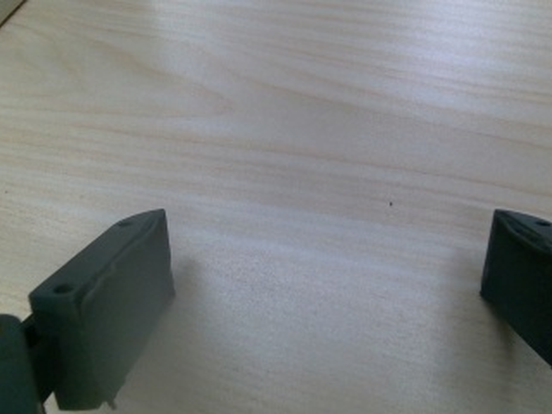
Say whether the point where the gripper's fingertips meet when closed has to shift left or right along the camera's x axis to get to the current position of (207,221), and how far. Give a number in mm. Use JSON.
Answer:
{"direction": "left", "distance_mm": 39}

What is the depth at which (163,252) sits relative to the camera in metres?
0.092

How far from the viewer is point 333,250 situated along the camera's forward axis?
12.8 centimetres

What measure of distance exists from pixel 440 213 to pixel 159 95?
0.127 metres

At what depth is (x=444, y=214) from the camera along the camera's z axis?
133 mm

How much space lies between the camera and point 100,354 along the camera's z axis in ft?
0.214

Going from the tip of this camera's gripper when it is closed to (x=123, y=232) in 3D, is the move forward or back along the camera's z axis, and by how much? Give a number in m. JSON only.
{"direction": "back", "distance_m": 0.030}

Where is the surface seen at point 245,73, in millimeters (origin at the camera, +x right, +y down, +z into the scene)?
(-14, -61, 172)

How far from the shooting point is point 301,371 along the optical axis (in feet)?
0.362

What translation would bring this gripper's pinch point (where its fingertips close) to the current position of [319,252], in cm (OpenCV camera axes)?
(0.1, 0.9, 1.6)

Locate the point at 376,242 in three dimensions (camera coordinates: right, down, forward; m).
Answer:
(0.035, 0.012, 0.129)

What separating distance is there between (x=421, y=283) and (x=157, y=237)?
0.084 meters

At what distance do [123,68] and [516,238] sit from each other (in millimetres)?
174

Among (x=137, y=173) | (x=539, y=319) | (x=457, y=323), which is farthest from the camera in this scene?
(x=137, y=173)

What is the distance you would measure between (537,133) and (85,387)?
0.572 feet

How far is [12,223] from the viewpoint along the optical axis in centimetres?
14.0

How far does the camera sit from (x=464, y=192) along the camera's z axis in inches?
5.39

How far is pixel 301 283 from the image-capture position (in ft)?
0.404

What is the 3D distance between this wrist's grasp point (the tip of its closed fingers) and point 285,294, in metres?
0.026

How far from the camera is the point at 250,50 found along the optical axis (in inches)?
7.07

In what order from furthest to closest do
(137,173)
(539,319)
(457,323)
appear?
(137,173) > (457,323) > (539,319)

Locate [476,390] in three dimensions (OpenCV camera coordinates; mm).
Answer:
(58, 53, 104)

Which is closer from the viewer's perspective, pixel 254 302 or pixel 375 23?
pixel 254 302

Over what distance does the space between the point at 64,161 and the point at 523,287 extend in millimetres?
161

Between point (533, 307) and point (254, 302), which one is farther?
point (254, 302)

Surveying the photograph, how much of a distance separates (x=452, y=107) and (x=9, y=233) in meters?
0.181
